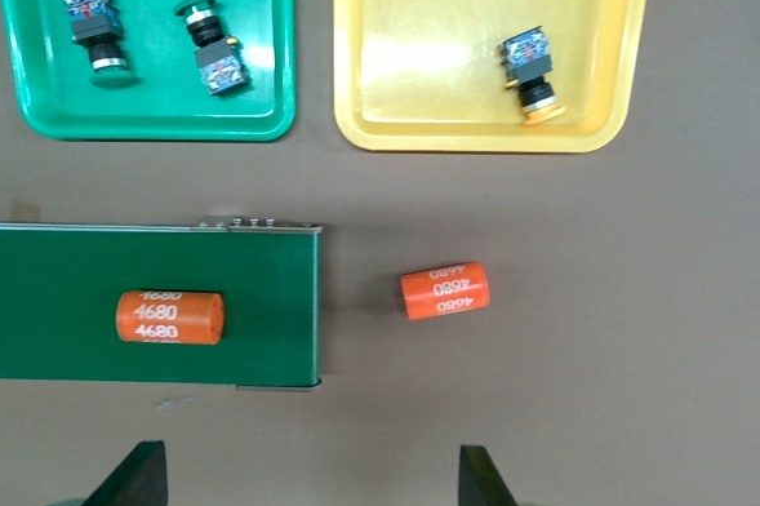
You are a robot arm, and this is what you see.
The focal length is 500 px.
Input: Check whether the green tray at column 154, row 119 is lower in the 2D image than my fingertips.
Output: No.
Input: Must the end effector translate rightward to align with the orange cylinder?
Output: no
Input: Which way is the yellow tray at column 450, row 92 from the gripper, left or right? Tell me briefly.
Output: Confirmed: right.
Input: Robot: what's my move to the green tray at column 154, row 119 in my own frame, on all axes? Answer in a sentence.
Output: Head 0.173 meters left, 0.171 meters up and 0.332 meters forward.
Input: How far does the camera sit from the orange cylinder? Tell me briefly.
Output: 0.435 meters, roughly.
